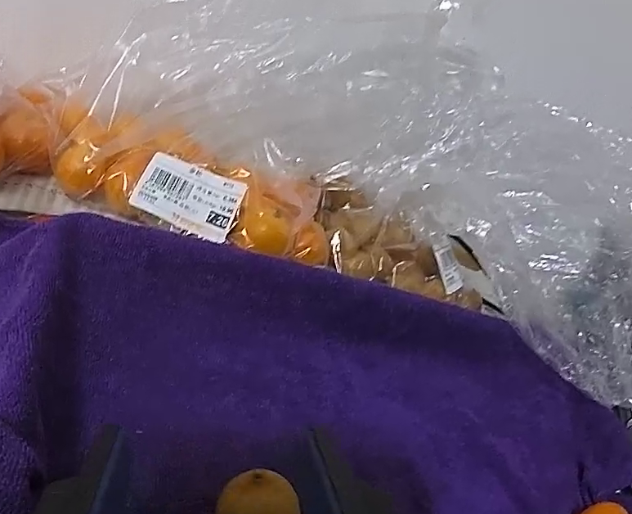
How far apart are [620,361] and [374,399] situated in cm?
20.6

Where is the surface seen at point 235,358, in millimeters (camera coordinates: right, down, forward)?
(-34, 44, 211)

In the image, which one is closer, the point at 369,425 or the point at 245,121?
the point at 369,425

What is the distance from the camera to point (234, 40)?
291 millimetres

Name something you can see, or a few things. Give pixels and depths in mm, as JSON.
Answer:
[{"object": "purple towel", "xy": [265, 349], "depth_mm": 223}, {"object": "dull kumquat", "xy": [258, 512], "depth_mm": 133}]

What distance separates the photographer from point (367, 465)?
0.648 ft

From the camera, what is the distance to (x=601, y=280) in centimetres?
32.8

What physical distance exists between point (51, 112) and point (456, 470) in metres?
0.295

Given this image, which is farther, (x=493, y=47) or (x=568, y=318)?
(x=493, y=47)

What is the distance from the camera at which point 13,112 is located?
9.93 inches

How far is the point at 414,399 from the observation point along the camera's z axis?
9.76 inches

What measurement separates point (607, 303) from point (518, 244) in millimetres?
86

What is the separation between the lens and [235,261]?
218 mm

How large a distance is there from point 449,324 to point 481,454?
2.90 inches

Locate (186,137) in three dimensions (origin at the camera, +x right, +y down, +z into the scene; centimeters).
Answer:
(-7.4, -7.1, 28.5)

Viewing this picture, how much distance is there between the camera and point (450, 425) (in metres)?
0.243

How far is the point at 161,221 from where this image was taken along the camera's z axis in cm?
26.2

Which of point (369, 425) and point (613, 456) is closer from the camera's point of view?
point (369, 425)
